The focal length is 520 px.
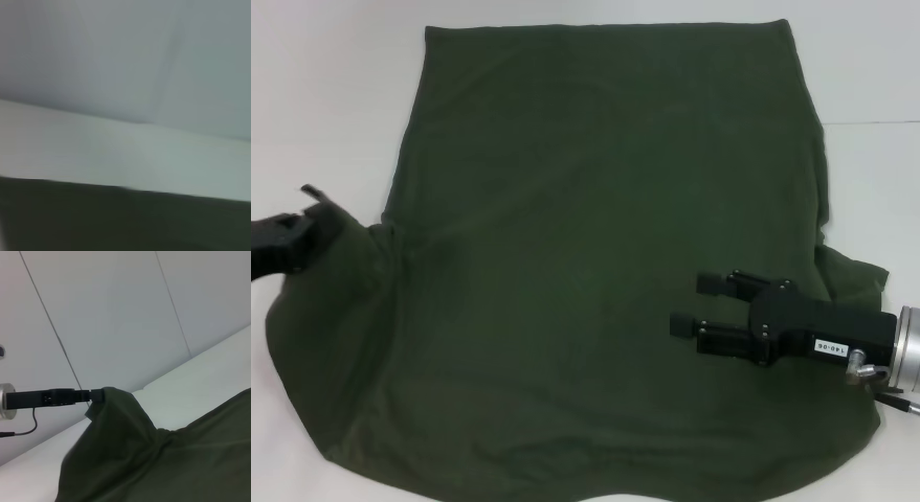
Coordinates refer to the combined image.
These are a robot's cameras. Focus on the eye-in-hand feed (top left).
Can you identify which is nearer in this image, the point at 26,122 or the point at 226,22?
the point at 26,122

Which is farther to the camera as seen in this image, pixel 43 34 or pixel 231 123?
pixel 231 123

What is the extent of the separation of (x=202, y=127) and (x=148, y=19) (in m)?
0.279

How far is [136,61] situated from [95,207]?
47.2 cm

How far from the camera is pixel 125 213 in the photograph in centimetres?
61.2

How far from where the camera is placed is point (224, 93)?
3.748ft

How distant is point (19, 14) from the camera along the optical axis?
0.908 meters

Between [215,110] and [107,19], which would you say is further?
[215,110]

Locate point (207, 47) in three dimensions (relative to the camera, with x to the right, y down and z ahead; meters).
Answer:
(0.171, -0.163, 1.081)

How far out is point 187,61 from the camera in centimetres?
107.1

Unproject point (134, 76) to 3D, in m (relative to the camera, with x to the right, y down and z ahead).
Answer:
(0.017, -0.096, 1.031)

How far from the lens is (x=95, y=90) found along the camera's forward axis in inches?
39.61

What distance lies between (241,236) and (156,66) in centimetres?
48.5

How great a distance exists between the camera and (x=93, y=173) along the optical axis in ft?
2.353

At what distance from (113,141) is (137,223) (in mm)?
300

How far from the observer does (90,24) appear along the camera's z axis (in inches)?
37.80

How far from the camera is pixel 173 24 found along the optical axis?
1.028 meters
